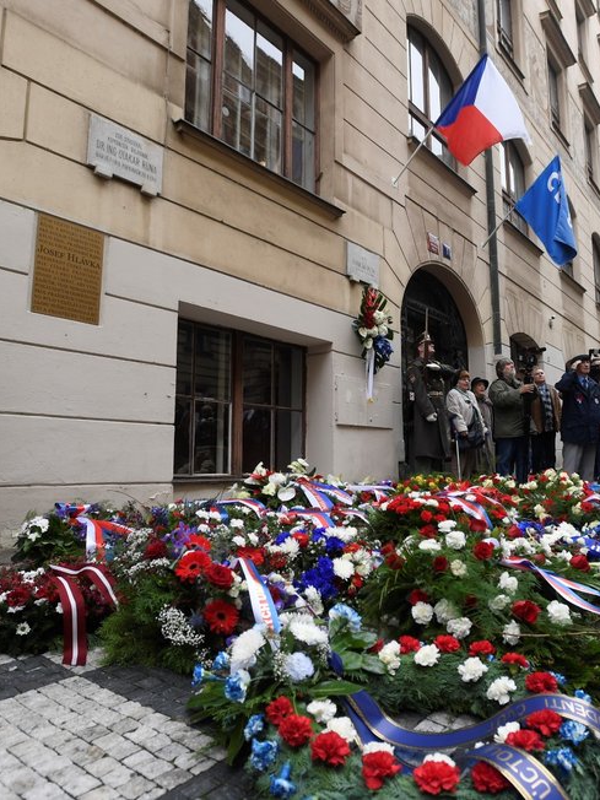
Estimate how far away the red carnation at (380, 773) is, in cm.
136.1
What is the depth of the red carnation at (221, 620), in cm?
212.5
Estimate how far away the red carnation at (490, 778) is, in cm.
131.3
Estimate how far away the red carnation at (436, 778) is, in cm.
131.8
